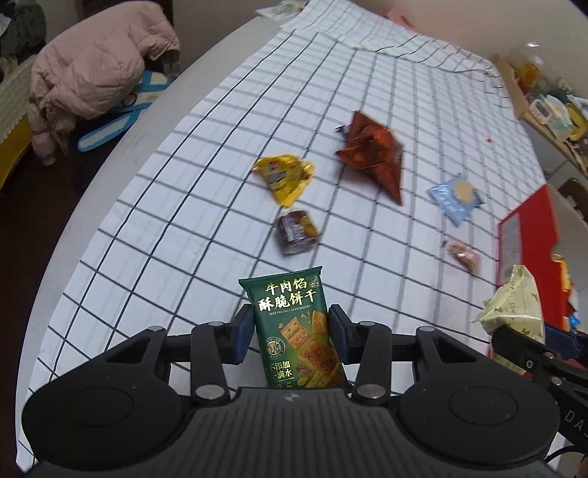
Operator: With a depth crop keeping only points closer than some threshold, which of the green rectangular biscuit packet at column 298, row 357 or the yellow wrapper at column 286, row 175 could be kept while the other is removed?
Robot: the green rectangular biscuit packet
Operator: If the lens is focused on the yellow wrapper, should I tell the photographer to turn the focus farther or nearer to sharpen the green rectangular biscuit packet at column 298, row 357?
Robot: nearer
